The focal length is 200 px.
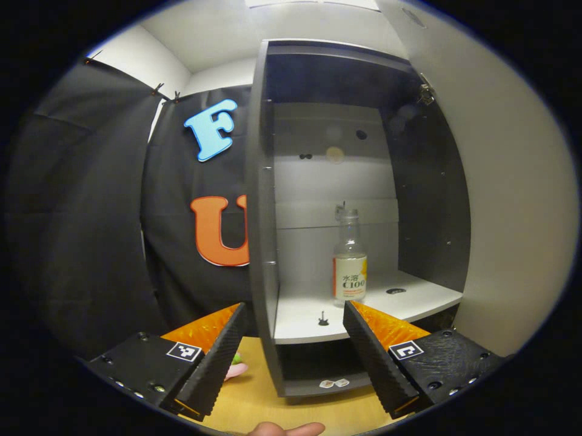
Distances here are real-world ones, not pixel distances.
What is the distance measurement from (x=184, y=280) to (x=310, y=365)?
1.867ft

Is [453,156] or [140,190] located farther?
[140,190]

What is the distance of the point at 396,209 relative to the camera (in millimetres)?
482

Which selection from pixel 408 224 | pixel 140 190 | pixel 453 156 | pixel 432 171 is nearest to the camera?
pixel 453 156

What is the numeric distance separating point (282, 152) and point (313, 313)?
0.441 metres

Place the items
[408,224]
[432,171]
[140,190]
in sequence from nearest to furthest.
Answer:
1. [432,171]
2. [408,224]
3. [140,190]

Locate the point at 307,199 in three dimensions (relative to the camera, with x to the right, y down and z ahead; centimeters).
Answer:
(4.1, -5.3, 49.0)

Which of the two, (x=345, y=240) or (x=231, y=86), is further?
(x=231, y=86)

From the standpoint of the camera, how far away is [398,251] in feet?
1.582

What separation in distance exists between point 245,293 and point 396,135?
75.2cm

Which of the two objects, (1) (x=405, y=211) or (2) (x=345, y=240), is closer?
(2) (x=345, y=240)

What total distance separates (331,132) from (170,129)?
71.0cm

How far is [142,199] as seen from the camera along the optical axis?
0.628m

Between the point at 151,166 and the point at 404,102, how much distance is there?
929 mm

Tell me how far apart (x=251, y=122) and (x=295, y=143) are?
1.043 ft

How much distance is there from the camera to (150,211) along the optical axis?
0.633 metres

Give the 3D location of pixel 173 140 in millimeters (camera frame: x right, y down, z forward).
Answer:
(-516, -385, 670)

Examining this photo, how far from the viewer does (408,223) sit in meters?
0.432

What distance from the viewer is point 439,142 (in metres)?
0.272

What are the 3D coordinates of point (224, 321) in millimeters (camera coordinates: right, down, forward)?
(-46, 79, 108)

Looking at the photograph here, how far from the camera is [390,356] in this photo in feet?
0.194

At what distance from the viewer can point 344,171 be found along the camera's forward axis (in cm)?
49.6

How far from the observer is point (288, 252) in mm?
485
